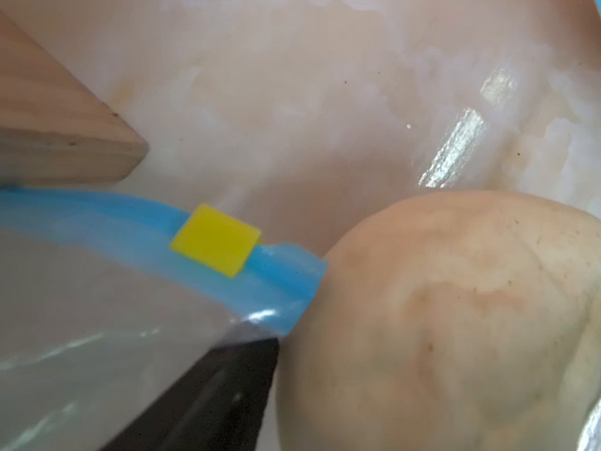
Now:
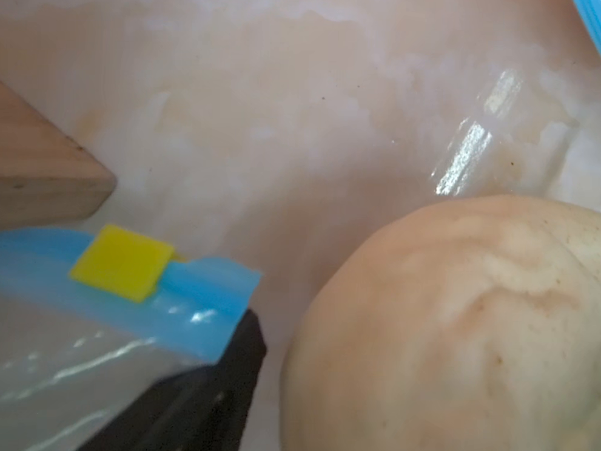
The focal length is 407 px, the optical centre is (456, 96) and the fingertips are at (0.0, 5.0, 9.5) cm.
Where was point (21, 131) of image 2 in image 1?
[66, 94]
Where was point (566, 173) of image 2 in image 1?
[568, 166]
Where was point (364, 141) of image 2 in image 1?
[382, 124]
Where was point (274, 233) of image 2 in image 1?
[293, 206]
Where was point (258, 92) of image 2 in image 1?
[285, 72]
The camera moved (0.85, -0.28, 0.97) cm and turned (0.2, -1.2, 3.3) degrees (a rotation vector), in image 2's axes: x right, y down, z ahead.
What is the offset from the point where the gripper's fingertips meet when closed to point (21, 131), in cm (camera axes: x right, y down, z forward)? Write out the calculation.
In image 1: (66, 94)
Lens distortion: small
Without the rotation = (66, 94) rotated by (-0.2, 1.2, -3.3) degrees = (83, 117)
Disparity in x = 83 - 21 = 62 px
Pixels from centre = 83 - 456 = -373 px
Depth = (focal length × move right - pixels from centre × move ahead) / disparity = (407 × 0.85 - (-373) × 0.97) / 62 = (345.95 - (-361.81)) / 62 = 707.76 / 62 = 11.4 cm
Right of the camera = (x - centre x) × depth / focal length = (21 - 456) × 11.4 / 407 = -12.2 cm
Down from the camera = (y - centre y) × depth / focal length = (131 - 96) × 11.4 / 407 = 1.0 cm
From the fingertips = (right, down, depth) - fingertips = (-12.2, 1.0, 11.4) - (0.0, 5.0, 9.5) = (-12.2, -4.0, 1.9) cm
Between the fingers? no
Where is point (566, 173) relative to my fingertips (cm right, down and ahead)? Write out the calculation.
In image 1: (568, 166)
Lens distortion: small
Without the rotation = (568, 166) rotated by (-0.2, 1.2, -3.3) degrees = (581, 161)
Disparity in x = 581 - 566 = 15 px
Pixels from centre = 581 - 456 = 125 px
Depth = (focal length × move right - pixels from centre × move ahead) / disparity = (407 × 0.85 - 125 × 0.97) / 15 = (345.95 - 121.25) / 15 = 224.7 / 15 = 15.0 cm
Right of the camera = (x - centre x) × depth / focal length = (566 - 456) × 15.0 / 407 = 4.1 cm
Down from the camera = (y - centre y) × depth / focal length = (173 - 96) × 15.0 / 407 = 2.8 cm
From the fingertips = (right, down, depth) - fingertips = (4.1, 2.8, 15.0) - (0.0, 5.0, 9.5) = (4.1, -2.2, 5.5) cm
Between the fingers? no
